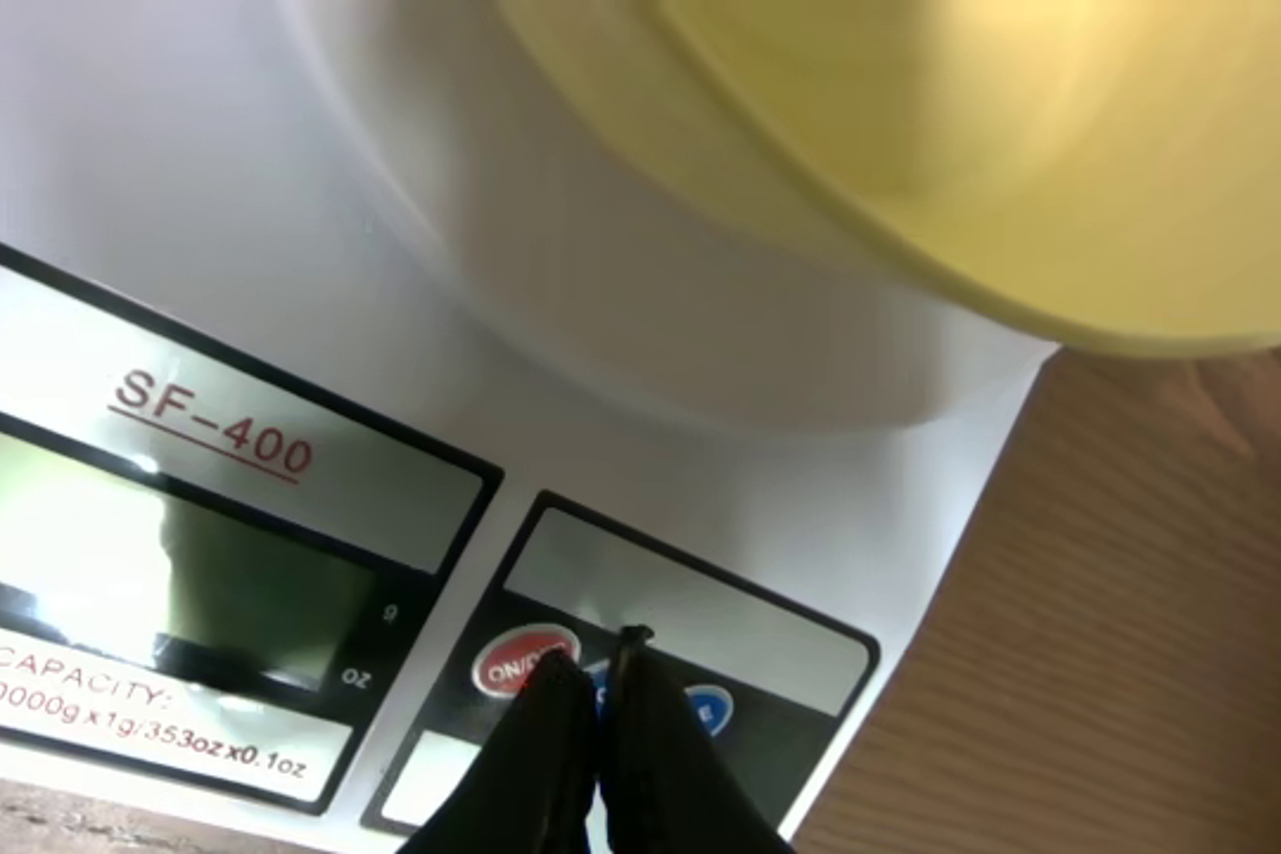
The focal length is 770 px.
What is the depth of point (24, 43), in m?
0.08
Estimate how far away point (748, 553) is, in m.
0.12
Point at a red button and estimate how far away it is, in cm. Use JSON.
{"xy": [508, 655], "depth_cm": 11.0}
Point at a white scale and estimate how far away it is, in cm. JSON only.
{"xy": [245, 513], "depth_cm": 9.4}
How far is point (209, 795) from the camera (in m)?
0.10
